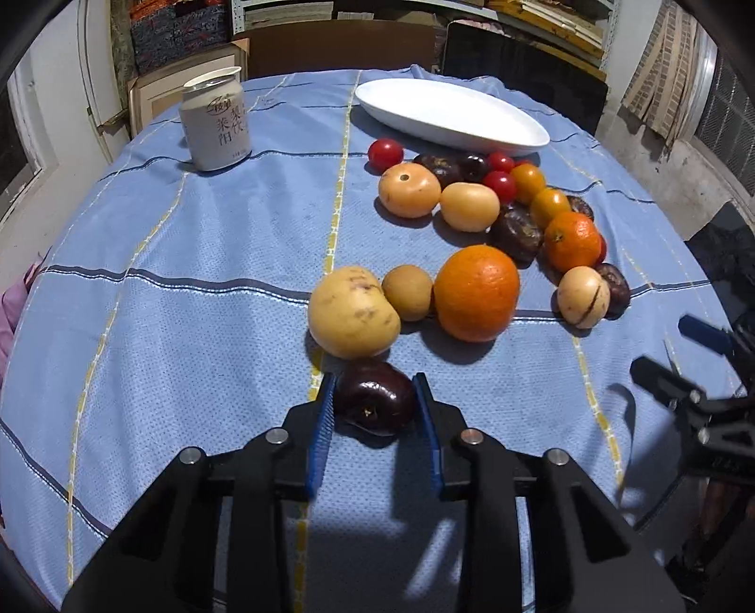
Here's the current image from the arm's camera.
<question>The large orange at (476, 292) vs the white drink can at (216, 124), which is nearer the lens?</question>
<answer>large orange</answer>
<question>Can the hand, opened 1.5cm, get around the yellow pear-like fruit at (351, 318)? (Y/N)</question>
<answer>N</answer>
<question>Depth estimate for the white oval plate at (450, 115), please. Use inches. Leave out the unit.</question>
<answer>13.0</answer>
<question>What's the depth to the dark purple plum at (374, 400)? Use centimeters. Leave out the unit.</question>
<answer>10.5</answer>
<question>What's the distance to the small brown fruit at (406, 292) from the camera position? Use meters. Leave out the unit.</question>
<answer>0.136</answer>
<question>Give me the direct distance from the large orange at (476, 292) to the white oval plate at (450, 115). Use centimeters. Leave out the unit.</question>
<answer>34.9</answer>
